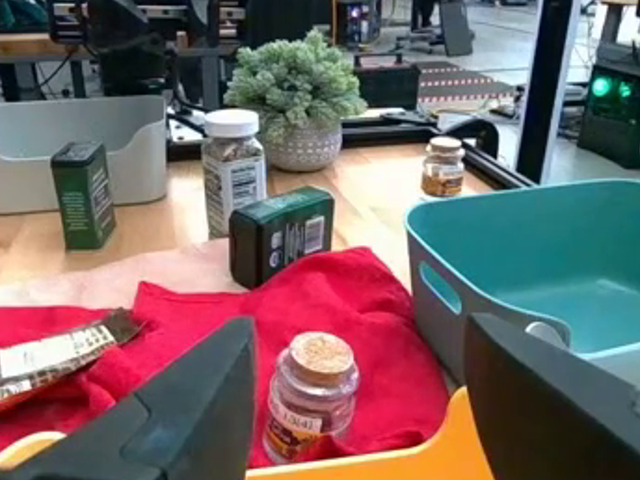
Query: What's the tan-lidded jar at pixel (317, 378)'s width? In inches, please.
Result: My estimate is 1.6in.
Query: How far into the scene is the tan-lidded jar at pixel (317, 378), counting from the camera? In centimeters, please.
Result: The depth is 27.4cm.
